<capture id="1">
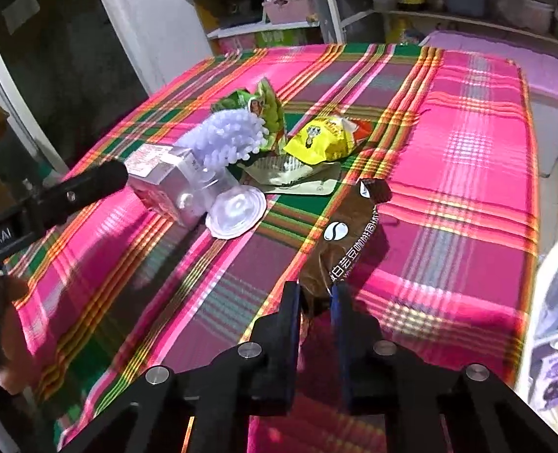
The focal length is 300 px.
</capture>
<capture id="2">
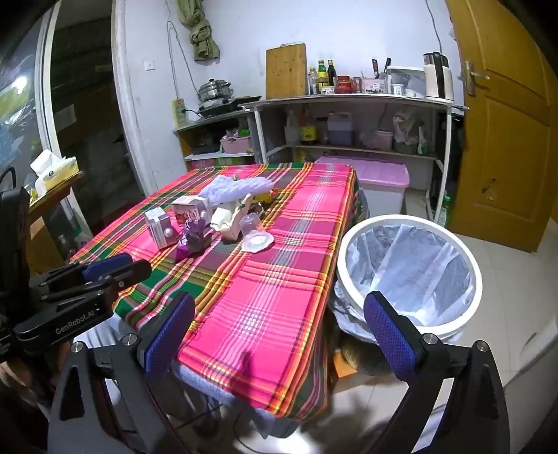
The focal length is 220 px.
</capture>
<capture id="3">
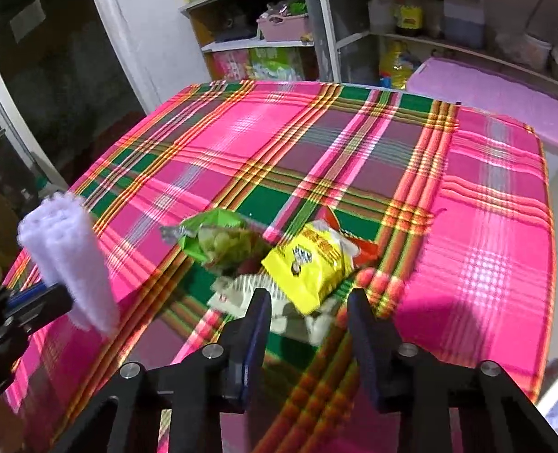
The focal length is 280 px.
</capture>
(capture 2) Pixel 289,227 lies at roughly 0.335 m from the camera.
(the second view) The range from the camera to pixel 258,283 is 0.248 m.
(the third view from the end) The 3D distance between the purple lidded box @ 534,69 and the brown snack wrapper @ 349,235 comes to 0.909 m.
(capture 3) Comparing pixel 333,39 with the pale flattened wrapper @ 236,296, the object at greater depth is pixel 333,39.
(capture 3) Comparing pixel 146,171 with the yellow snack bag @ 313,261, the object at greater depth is pixel 146,171.
